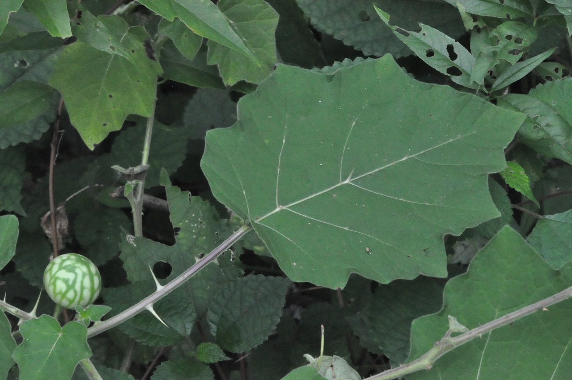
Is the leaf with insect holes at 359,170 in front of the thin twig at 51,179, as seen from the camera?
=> yes
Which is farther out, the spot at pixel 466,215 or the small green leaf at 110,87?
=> the small green leaf at 110,87
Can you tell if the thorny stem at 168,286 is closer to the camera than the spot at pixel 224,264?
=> yes
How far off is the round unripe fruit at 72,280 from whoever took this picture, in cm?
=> 36.1 centimetres
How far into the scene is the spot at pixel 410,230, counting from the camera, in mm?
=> 351 millimetres
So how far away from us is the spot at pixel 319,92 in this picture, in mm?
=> 359 millimetres
